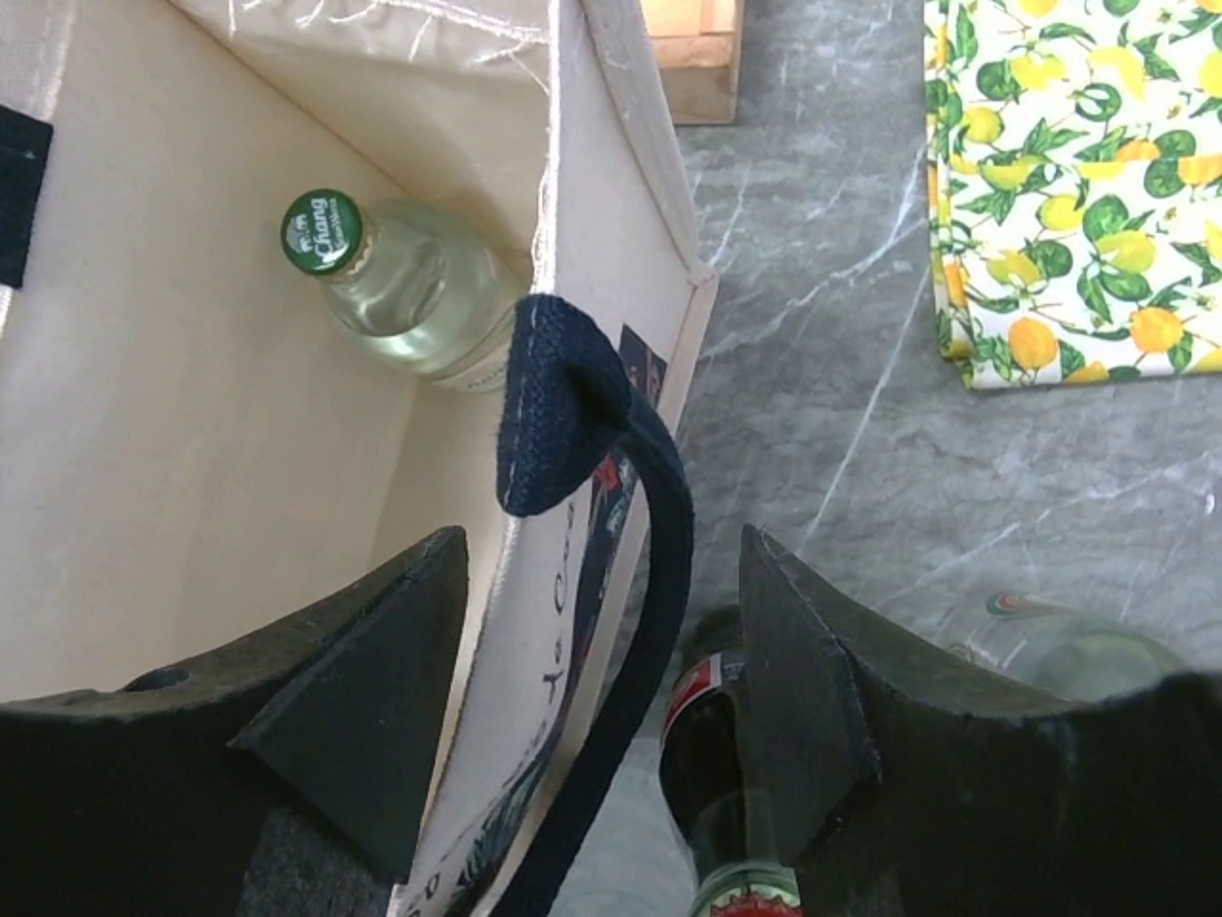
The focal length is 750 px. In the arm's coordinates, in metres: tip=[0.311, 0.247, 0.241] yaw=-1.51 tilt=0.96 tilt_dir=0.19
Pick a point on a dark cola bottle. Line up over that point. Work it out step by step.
Dark cola bottle: at (715, 793)
Spot straight below the gripper: (702, 523)
Offset right in the image ≈ 0.019 m
Offset up in the image ≈ -0.061 m
Image right, in the arm's axes = (cos(yaw), sin(yaw)) = (cos(-1.51), sin(-1.51)) = (0.061, -0.998)
Image up, in the arm's axes = (-sin(yaw), cos(yaw)) = (0.998, 0.061)
Move = offset right × image right + offset up × image up = 0.019 × (0.061, -0.998) + (-0.061) × (0.998, 0.061) = (-0.060, -0.023) m
Goal = tip + move = (0.311, 0.247) + (-0.060, -0.023) = (0.251, 0.224) m
Length of the move = √((-0.060)² + (-0.023)²) = 0.064 m
Lined up before moving (within 0.02 m)? 0.064 ≥ 0.02, so no
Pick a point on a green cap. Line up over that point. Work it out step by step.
Green cap: at (319, 230)
Spot straight below the gripper: (702, 523)
Offset right in the image ≈ -0.100 m
Offset up in the image ≈ 0.091 m
Image right, in the arm's axes = (cos(yaw), sin(yaw)) = (cos(-1.51), sin(-1.51)) = (0.061, -0.998)
Image up, in the arm's axes = (-sin(yaw), cos(yaw)) = (0.998, 0.061)
Move = offset right × image right + offset up × image up = -0.100 × (0.061, -0.998) + 0.091 × (0.998, 0.061) = (0.085, 0.105) m
Goal = tip + move = (0.311, 0.247) + (0.085, 0.105) = (0.396, 0.352) m
Length of the move = √(0.085² + 0.105²) = 0.135 m
Lined up before moving (within 0.02 m)? 0.135 ≥ 0.02, so no
